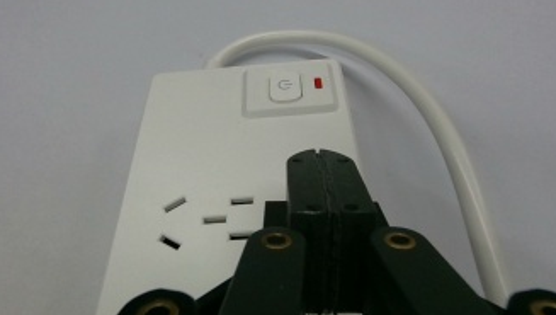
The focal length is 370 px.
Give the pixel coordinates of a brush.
No brush visible.
Point to the strip, then give the depth in centimetres.
(198, 131), 14.6 cm
Find the switch. Give the pixel, then the depth in centimetres.
(286, 89), 15.2 cm
